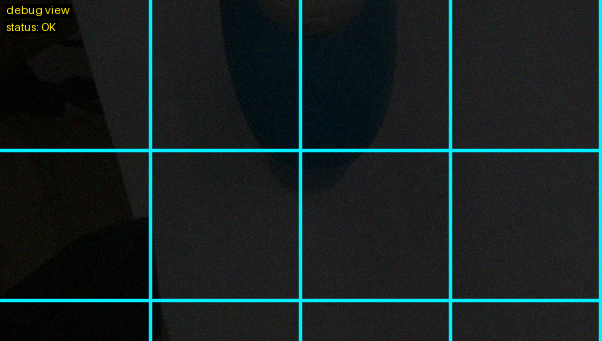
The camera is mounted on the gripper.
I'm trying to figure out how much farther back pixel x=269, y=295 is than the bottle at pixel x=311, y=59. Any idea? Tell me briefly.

Roughly 0.160 meters farther from the camera.

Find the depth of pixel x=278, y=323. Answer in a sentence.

I'd say 0.303 meters.

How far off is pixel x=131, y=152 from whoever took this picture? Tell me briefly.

Roughly 0.314 meters from the viewpoint.

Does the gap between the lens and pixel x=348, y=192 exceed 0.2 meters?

yep

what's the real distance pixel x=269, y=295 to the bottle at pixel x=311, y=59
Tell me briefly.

Straight line: 0.193 meters.

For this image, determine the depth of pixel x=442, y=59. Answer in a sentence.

It's 0.320 meters away.

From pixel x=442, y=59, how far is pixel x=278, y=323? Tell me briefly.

0.192 meters or so.

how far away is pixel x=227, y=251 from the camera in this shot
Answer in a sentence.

Its depth is about 0.308 meters.

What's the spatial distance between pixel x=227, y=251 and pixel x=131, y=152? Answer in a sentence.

It comes to 0.082 meters.

